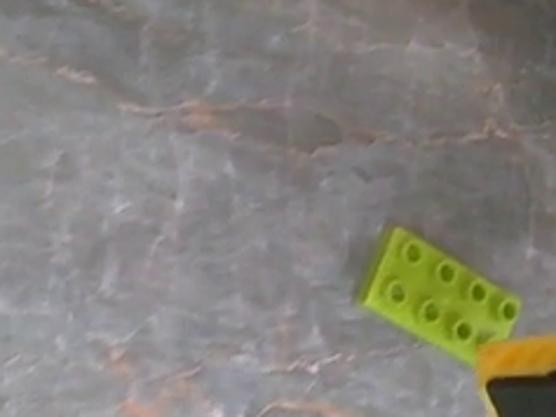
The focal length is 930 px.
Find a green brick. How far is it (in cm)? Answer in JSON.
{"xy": [418, 289], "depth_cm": 33.8}
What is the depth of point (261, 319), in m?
0.322
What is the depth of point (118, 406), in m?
0.301
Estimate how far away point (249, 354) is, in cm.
32.0
